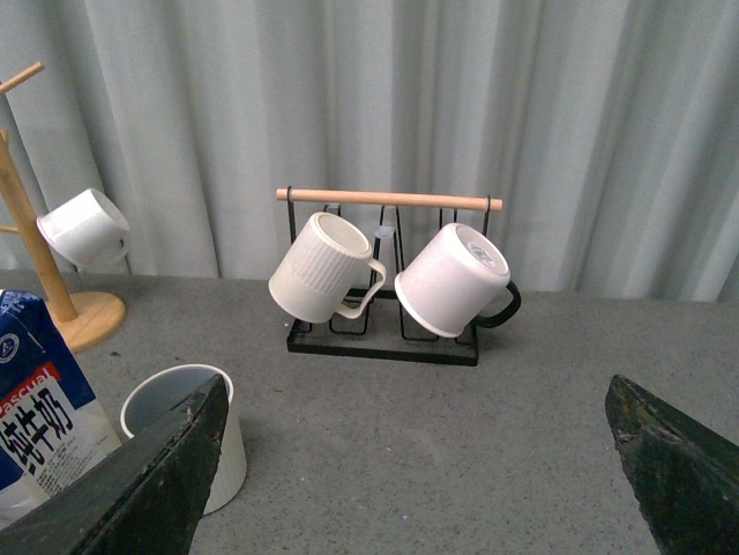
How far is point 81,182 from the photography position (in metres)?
0.628

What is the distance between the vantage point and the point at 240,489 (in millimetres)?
393

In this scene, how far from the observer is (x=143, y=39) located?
523mm

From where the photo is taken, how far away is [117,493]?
65 millimetres

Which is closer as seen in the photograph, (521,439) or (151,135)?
(521,439)

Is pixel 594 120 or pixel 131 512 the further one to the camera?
pixel 594 120

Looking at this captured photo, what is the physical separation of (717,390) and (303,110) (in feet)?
1.890

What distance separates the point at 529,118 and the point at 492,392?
35.9cm

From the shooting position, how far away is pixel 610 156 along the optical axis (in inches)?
24.05

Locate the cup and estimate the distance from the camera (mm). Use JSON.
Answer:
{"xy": [228, 466], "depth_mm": 364}

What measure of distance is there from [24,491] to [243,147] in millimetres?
449

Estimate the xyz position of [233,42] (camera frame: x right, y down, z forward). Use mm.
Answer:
(-159, -282, 534)

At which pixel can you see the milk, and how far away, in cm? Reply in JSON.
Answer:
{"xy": [40, 409], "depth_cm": 28.1}

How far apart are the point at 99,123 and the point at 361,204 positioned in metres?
0.381

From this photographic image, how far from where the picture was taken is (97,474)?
0.225ft

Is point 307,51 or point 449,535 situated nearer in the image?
point 449,535

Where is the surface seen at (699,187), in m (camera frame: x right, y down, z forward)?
(0.437, -0.126, 0.605)

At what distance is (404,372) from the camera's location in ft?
1.710

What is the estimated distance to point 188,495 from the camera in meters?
0.082
